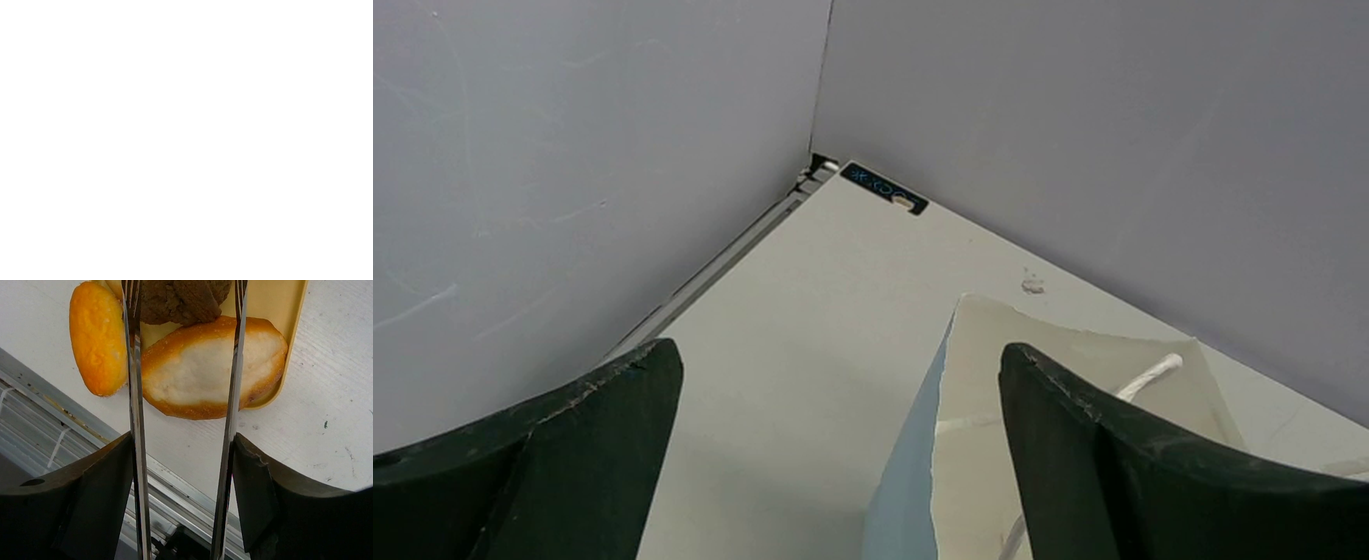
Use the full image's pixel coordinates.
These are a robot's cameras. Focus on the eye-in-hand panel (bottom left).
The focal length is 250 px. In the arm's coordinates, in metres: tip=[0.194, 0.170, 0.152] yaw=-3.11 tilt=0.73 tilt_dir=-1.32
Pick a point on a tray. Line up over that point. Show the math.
Tray: at (291, 308)
Going straight down, the gripper lands at: (205, 411)
Error right in the picture ~ 0.076 m
Error up in the picture ~ 0.096 m
Picture right, in the arm's axes = (cos(yaw), sin(yaw)) = (cos(-3.11), sin(-3.11)) = (-1.000, -0.032)
Picture up, in the arm's axes = (-sin(yaw), cos(yaw)) = (0.032, -1.000)
Move = error right * picture right + error up * picture up = 0.076 * (-1.000, -0.032) + 0.096 * (0.032, -1.000) = (-0.073, -0.098) m
Goal = tip + move = (0.194, 0.170) + (-0.073, -0.098) = (0.121, 0.072) m
Distance to move = sqrt((-0.073)**2 + (-0.098)**2) = 0.122 m
Lined up before moving (within 0.02 m)? 0.122 >= 0.02, so no
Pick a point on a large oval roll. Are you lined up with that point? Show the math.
Large oval roll: at (210, 369)
Going straight down, the gripper lands at: (205, 411)
Error right in the picture ~ 0.005 m
Error up in the picture ~ 0.037 m
Picture right, in the arm's axes = (cos(yaw), sin(yaw)) = (cos(-3.11), sin(-3.11)) = (-1.000, -0.032)
Picture up, in the arm's axes = (-sin(yaw), cos(yaw)) = (0.032, -1.000)
Move = error right * picture right + error up * picture up = 0.005 * (-1.000, -0.032) + 0.037 * (0.032, -1.000) = (-0.004, -0.037) m
Goal = tip + move = (0.194, 0.170) + (-0.004, -0.037) = (0.190, 0.133) m
Distance to move = sqrt((-0.004)**2 + (-0.037)**2) = 0.037 m
Lined up (within 0.02 m)? 0.037 >= 0.02, so no
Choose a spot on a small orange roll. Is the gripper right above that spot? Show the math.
Small orange roll: at (97, 337)
Going straight down, the gripper lands at: (205, 411)
Error right in the picture ~ -0.103 m
Error up in the picture ~ 0.065 m
Picture right, in the arm's axes = (cos(yaw), sin(yaw)) = (cos(-3.11), sin(-3.11)) = (-1.000, -0.032)
Picture up, in the arm's axes = (-sin(yaw), cos(yaw)) = (0.032, -1.000)
Move = error right * picture right + error up * picture up = -0.103 * (-1.000, -0.032) + 0.065 * (0.032, -1.000) = (0.105, -0.062) m
Goal = tip + move = (0.194, 0.170) + (0.105, -0.062) = (0.299, 0.108) m
Distance to move = sqrt(0.105**2 + (-0.062)**2) = 0.122 m
Lined up (within 0.02 m)? 0.122 >= 0.02, so no
